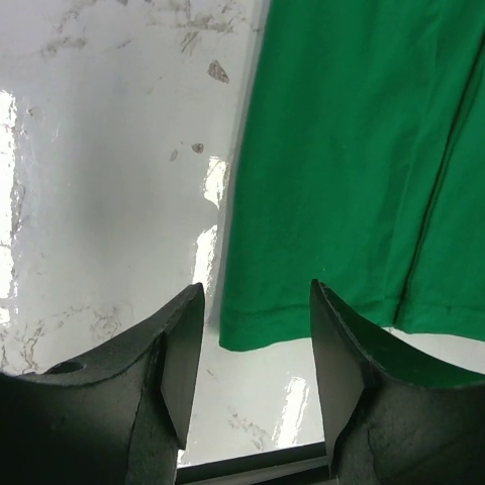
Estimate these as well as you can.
The green cloth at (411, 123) lies to the gripper's right.
The remaining forward travel before the fingers are even with the green cloth is 10.4 cm.
